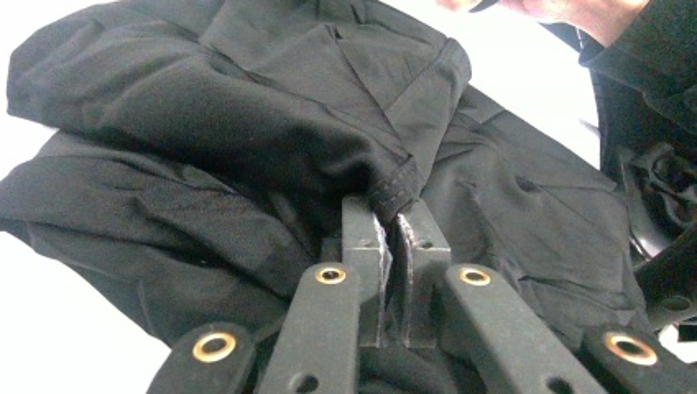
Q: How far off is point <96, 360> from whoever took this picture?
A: 9.0cm
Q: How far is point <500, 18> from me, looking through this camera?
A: 31.3cm
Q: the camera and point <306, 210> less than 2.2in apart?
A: No
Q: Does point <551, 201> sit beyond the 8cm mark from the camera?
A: Yes
